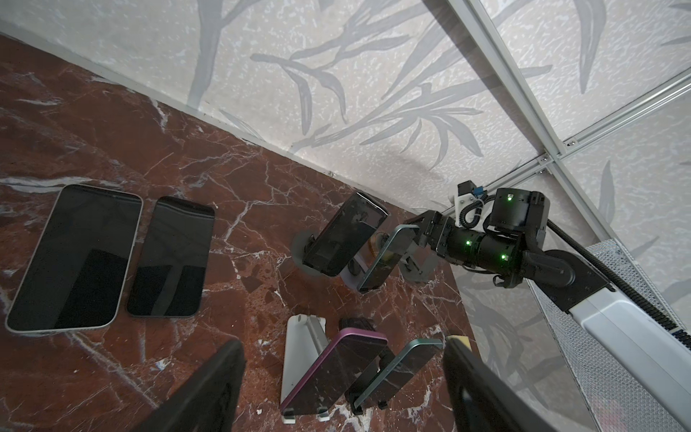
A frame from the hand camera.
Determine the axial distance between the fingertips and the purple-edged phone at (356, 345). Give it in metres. approximately 0.117 metres
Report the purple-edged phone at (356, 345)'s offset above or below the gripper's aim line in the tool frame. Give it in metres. 0.153 metres down
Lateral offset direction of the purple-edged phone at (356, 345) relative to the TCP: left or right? right
